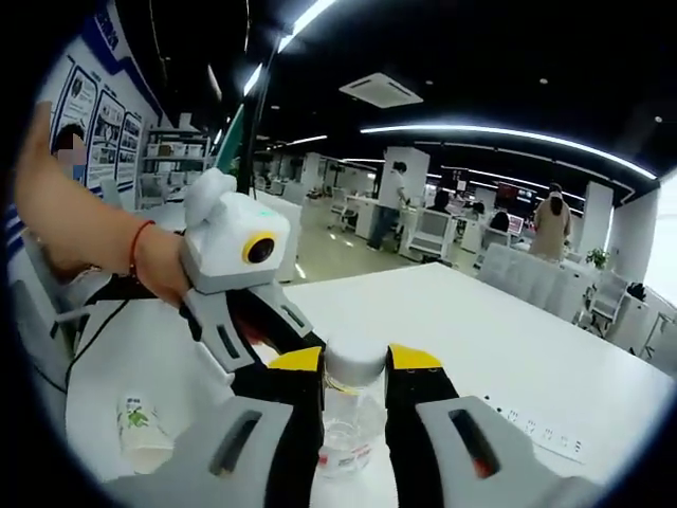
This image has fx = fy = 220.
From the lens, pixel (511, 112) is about 219.1cm away.
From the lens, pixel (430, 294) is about 61.2cm away.
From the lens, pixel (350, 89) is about 267.1cm away.
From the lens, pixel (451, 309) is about 53.5cm away.
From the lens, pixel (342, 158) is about 505.4cm away.
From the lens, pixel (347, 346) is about 10.3cm away.
